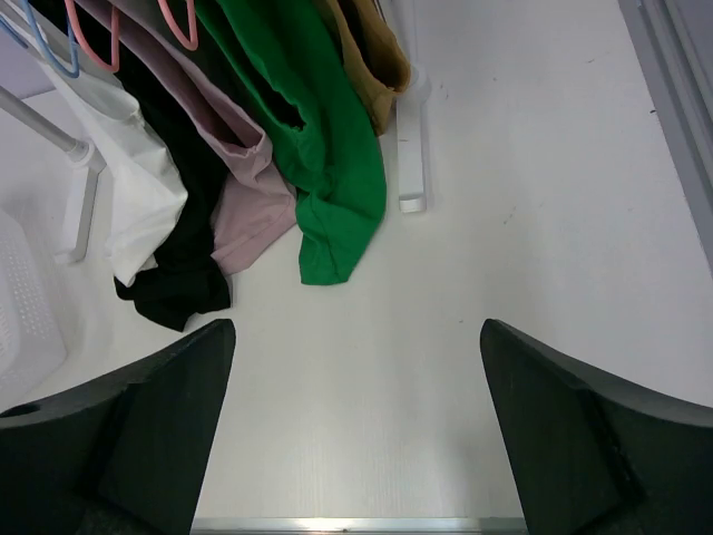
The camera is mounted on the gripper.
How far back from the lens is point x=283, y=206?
I'd estimate 55.8cm.

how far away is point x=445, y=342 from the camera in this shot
Somewhere near 46.2cm.

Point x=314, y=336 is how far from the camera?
Estimated at 50.5cm.

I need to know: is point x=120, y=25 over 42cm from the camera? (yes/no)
No

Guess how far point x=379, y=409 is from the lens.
It's roughly 45.9cm from the lens.

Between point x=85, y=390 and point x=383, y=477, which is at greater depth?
Point x=383, y=477 is further.

